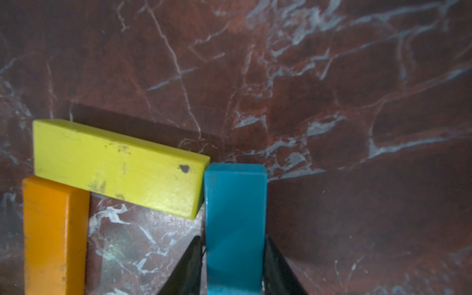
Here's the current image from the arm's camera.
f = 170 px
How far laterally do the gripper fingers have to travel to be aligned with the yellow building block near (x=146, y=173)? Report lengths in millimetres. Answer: 41 to the left
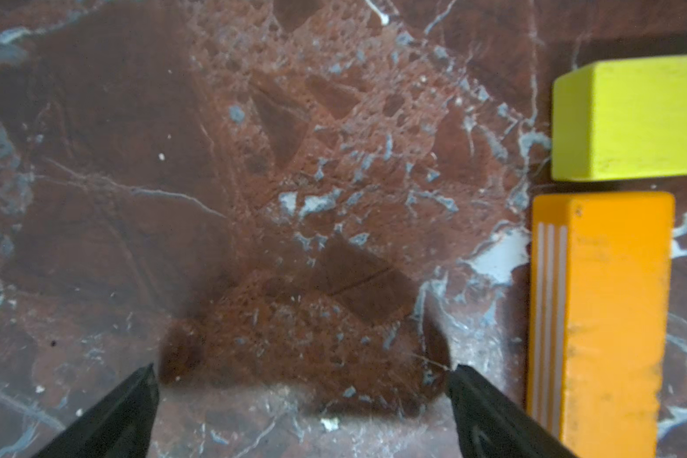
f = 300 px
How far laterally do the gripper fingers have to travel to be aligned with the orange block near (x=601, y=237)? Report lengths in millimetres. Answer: 81 to the right
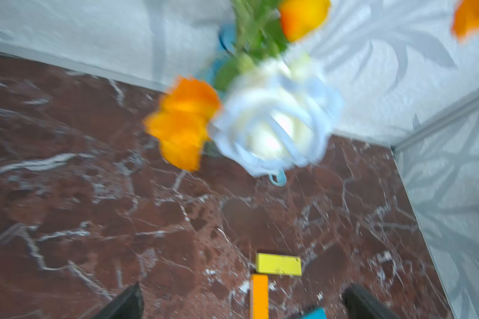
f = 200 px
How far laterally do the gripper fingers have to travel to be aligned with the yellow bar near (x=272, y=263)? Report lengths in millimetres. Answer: 52 to the right
